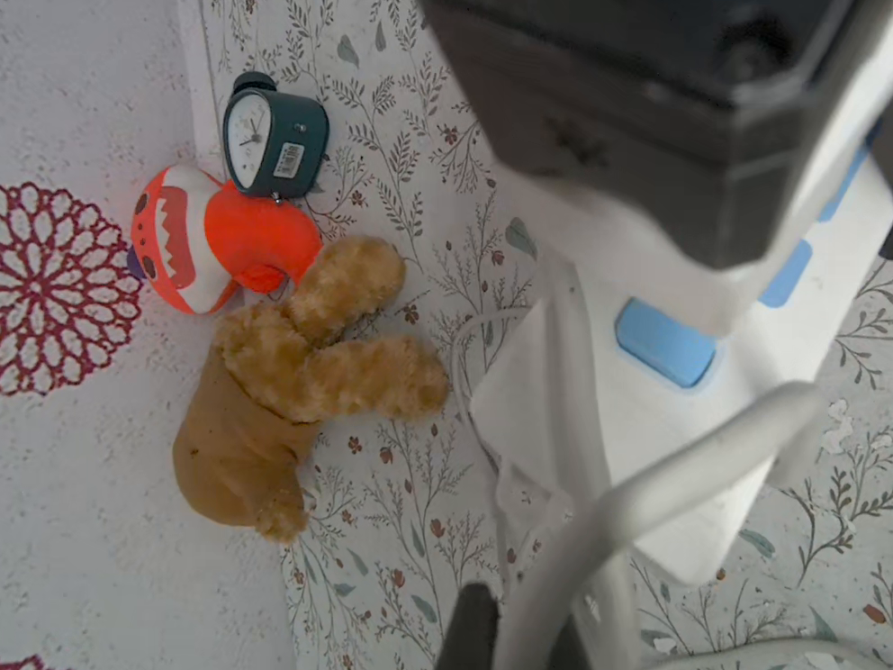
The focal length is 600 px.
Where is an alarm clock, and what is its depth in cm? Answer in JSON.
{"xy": [272, 126], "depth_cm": 50.5}
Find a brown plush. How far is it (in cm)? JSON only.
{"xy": [284, 377], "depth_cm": 47.5}
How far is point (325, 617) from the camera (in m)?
0.634
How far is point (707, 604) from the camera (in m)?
0.400
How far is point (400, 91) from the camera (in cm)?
49.9
